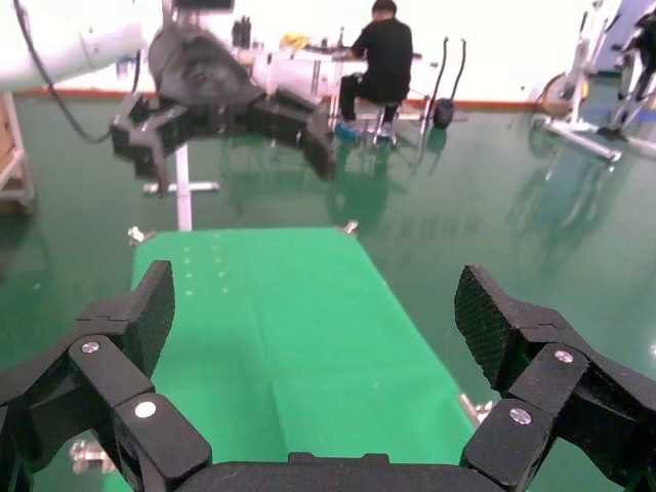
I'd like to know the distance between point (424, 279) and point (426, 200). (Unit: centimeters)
101.3 cm
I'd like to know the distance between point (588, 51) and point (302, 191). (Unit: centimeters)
357.2 cm
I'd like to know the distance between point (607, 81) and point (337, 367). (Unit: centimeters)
606.7 cm
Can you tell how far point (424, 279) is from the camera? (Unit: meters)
2.539 m
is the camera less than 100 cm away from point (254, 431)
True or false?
true
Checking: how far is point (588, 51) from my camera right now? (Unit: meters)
4.829 m
